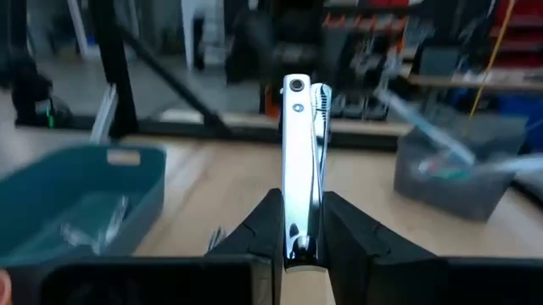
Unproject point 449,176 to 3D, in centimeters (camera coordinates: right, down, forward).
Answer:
(23.3, 3.0, 35.8)

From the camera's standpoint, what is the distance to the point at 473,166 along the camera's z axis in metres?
0.35

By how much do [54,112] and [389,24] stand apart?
1934 millimetres

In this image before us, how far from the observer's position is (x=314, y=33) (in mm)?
254

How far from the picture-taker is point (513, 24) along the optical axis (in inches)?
129.77

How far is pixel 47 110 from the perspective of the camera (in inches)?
24.90

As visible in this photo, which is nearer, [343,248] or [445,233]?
[343,248]

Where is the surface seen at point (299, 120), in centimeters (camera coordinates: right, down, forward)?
(1.0, -1.3, 11.0)

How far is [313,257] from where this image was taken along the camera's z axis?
89 mm

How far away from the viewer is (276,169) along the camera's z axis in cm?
48.1

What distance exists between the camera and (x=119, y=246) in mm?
260

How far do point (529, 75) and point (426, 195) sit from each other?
2.35 metres

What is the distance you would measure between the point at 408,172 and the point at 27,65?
769 mm

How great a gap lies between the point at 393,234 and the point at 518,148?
0.49m

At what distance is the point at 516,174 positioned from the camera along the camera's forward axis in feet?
1.07

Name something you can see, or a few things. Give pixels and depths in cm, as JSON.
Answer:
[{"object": "slim silver-white stick", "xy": [297, 161], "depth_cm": 10.2}]

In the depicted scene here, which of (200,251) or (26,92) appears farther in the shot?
(26,92)

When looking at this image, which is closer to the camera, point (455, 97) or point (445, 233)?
point (445, 233)
